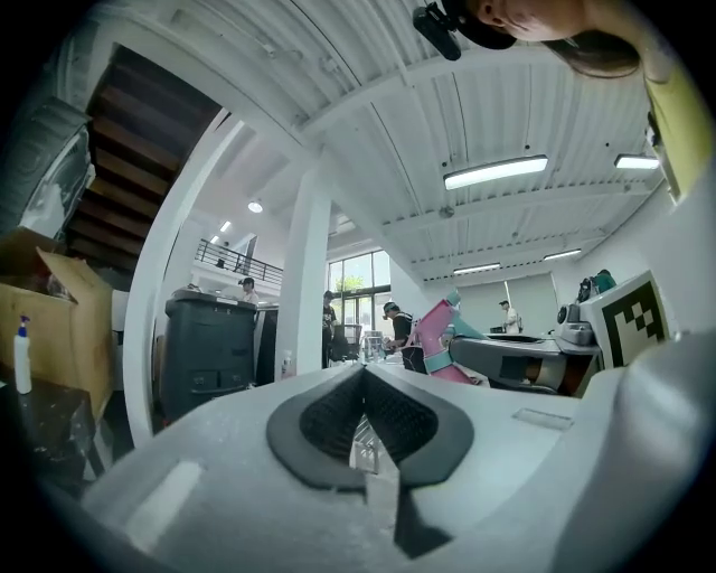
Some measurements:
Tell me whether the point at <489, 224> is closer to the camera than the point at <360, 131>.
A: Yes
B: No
B: No
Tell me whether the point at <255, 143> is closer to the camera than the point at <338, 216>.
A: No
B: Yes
B: Yes
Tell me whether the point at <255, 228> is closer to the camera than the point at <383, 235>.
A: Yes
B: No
B: No
